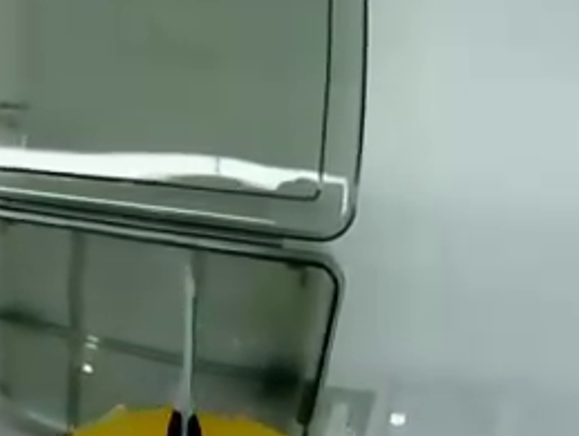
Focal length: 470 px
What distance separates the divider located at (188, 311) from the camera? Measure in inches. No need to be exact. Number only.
7
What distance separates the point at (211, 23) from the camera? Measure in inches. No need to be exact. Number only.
6
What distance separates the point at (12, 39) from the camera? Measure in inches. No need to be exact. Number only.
6
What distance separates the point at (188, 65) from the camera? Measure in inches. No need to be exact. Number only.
6
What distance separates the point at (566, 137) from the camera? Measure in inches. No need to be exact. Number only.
6
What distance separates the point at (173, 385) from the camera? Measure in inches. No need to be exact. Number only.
7
